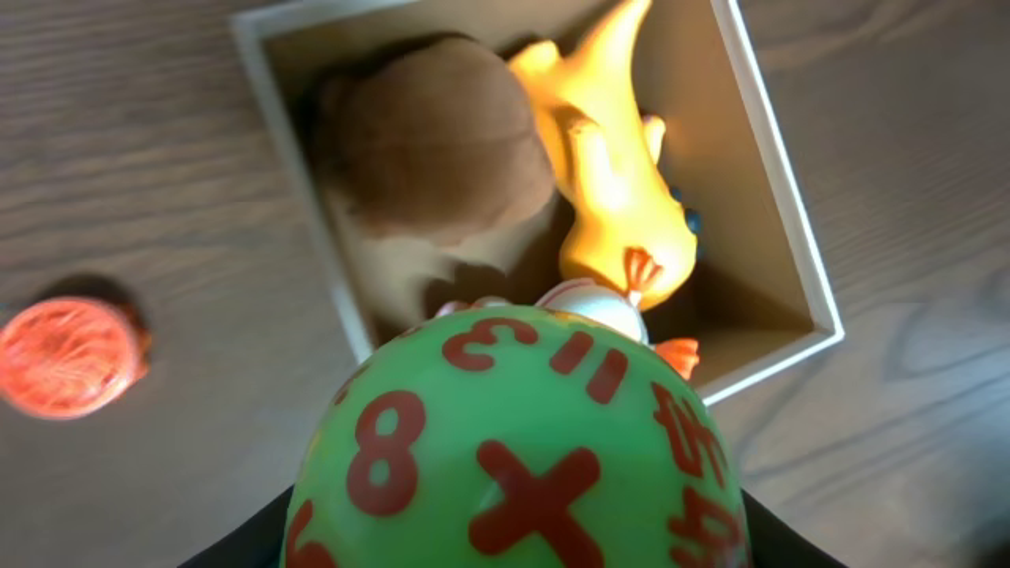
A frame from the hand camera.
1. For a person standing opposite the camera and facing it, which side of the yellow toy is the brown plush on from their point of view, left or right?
right
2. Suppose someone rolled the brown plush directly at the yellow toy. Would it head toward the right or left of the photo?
right
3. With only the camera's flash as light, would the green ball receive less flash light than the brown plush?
no
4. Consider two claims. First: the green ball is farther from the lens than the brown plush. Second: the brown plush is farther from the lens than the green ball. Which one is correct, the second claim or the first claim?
the second claim
